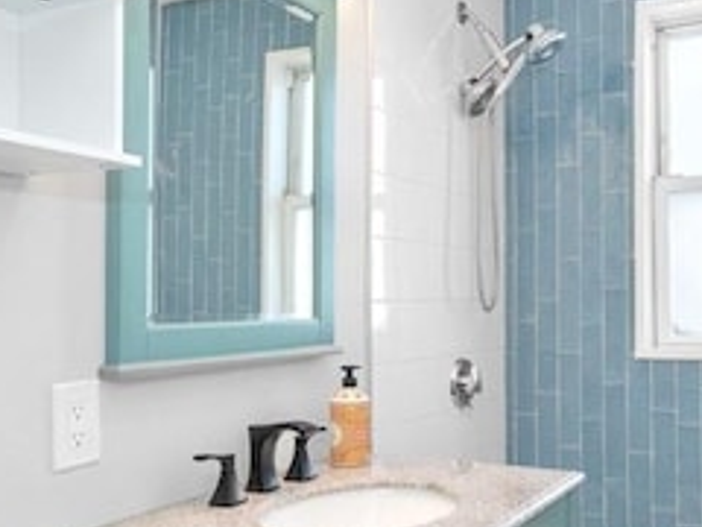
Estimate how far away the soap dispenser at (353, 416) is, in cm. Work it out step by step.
Edge pixels: (348, 363), (351, 469)
True size ≈ 22.9 cm
Apparent size = sqrt((351 - 348)^2 + (469 - 363)^2) = 106 px
Focal length ≈ 820 px
Distance = focal length * true size / apparent size = 820 * 22.9 / 106 = 177.2 cm
